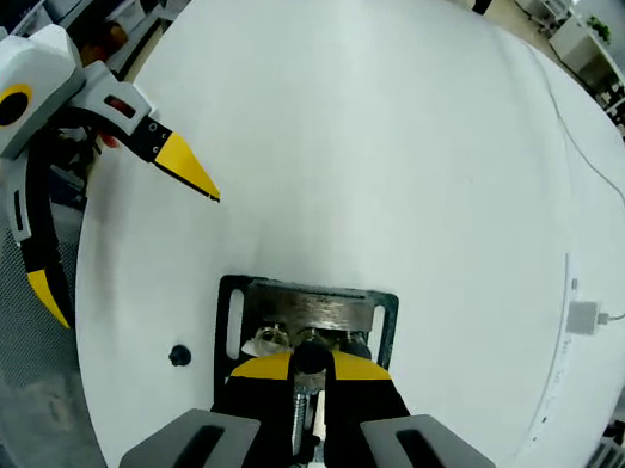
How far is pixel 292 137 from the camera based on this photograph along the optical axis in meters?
0.205

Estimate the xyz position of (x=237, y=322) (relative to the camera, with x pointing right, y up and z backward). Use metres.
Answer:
(-0.057, -0.069, -0.180)

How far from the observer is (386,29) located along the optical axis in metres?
0.235

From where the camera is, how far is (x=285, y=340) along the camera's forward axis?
5.29 inches

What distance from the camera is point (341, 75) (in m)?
0.218

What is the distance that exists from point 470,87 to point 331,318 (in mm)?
301

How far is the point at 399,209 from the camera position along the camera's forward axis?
0.199 meters

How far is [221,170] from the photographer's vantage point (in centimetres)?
20.0

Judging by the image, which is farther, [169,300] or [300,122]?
[300,122]

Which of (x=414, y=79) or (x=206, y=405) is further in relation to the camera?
(x=414, y=79)

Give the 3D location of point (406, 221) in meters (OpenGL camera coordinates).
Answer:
(0.077, 0.010, -0.198)

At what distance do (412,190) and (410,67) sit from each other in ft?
0.505

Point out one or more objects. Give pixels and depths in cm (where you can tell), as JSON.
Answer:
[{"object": "dark vise", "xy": [269, 301], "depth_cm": 14.3}, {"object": "dark rubber stopper", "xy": [310, 356], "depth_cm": 11.8}, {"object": "white charger", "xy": [583, 316]}]

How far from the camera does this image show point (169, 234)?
7.49 inches

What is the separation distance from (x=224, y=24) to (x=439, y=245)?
1.187 ft

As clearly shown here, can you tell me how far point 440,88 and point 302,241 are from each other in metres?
0.226

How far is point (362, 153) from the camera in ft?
0.673
